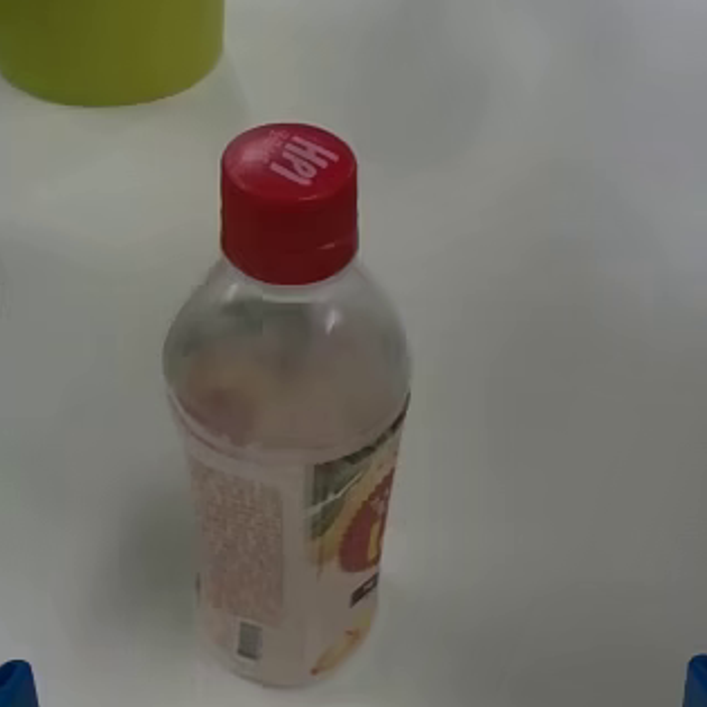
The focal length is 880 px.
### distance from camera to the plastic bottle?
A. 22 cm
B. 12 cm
A

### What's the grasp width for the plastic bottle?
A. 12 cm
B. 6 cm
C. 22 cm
B

